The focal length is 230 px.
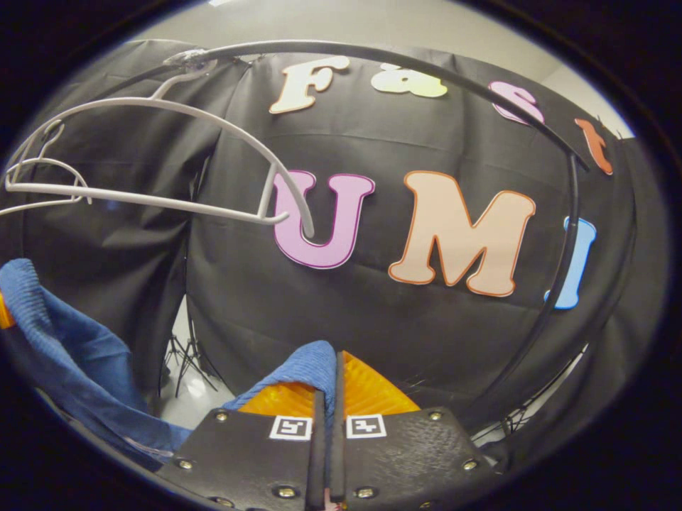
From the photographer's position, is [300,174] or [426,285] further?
[300,174]

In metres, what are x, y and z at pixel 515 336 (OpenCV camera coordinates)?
(0.491, 0.250, 0.450)

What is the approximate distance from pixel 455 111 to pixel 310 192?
1.648ft

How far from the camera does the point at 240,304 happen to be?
660 mm

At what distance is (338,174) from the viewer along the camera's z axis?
549 millimetres

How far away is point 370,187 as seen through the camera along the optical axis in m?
0.52

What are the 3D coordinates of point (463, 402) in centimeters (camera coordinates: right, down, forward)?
(40.9, 53.7, 50.2)

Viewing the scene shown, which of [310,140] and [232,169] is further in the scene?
[232,169]

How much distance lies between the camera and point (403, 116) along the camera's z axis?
491 mm

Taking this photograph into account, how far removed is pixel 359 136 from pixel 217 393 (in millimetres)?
1378

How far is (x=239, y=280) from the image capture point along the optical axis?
0.66 m

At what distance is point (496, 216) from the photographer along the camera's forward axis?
438 millimetres

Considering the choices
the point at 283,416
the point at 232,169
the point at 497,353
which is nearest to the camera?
the point at 283,416

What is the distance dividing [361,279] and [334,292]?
0.08 meters

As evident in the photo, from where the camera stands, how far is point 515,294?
1.479ft

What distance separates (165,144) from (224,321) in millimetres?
726

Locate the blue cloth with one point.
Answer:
[307,365]

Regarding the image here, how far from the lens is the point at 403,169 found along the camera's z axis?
19.68 inches
